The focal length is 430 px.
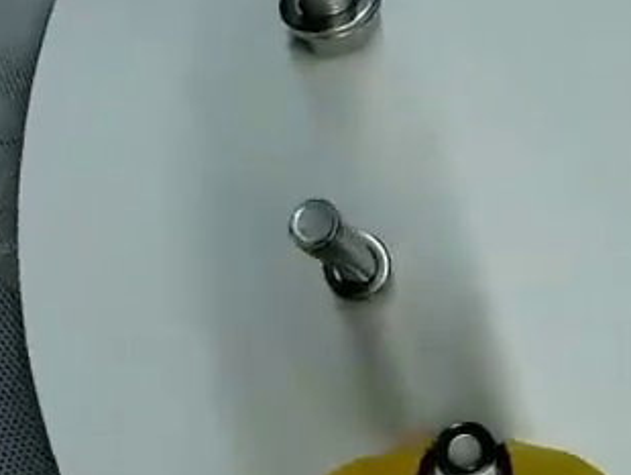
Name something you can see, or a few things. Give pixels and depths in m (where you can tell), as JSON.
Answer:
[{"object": "small stud", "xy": [334, 245]}, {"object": "small washer", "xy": [463, 453], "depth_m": 0.110}]

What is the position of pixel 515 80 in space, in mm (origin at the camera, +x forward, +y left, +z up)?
(133, -67, 57)

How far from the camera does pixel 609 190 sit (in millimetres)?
118

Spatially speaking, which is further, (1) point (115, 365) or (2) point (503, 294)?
(1) point (115, 365)

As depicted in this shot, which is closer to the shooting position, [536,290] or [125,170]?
[536,290]

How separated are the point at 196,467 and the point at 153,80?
0.15m

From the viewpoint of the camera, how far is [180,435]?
136 mm

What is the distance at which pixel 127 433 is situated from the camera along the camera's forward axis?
0.14 metres

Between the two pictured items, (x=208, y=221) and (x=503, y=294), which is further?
(x=208, y=221)

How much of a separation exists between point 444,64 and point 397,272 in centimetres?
7.6

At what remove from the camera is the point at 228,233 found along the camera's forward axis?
0.475 feet

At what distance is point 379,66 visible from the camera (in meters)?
0.15

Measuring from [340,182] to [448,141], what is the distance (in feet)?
0.12

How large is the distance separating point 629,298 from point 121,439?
0.621ft

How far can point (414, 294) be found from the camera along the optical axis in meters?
0.13

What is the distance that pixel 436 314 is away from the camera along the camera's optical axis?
0.405ft

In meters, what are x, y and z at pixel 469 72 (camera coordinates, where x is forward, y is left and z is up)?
(0.138, -0.051, 0.059)

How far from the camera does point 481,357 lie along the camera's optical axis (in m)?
0.12
